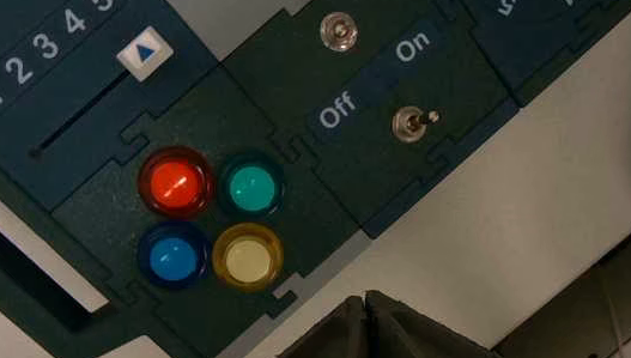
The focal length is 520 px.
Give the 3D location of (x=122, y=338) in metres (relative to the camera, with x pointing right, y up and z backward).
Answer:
(-0.091, -0.075, -0.241)

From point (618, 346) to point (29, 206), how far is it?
50.0 cm

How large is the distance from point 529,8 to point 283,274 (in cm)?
17.5

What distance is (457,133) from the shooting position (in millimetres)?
255

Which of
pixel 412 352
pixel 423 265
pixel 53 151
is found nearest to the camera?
pixel 412 352

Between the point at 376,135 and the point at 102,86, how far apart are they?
4.83 inches

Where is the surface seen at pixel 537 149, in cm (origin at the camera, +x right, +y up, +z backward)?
(15.0, 2.0, -34.9)

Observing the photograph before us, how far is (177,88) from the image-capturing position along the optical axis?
0.231 m

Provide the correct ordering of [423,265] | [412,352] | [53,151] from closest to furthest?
[412,352] < [53,151] < [423,265]

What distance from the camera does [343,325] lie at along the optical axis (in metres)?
0.110

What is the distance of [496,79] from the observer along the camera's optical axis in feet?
0.837

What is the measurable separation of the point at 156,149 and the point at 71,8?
2.57 inches

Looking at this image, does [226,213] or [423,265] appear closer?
[226,213]

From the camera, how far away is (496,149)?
34.3 centimetres

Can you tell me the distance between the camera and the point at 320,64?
240mm

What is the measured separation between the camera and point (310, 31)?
0.781 feet

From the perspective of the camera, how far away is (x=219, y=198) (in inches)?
9.32

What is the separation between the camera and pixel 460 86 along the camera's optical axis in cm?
25.2

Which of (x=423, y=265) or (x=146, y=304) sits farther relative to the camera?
(x=423, y=265)

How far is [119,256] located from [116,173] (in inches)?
1.49

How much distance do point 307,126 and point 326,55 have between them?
0.108 ft

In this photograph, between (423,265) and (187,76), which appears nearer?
(187,76)

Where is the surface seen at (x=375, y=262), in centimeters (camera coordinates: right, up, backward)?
(4.0, -5.6, -33.9)
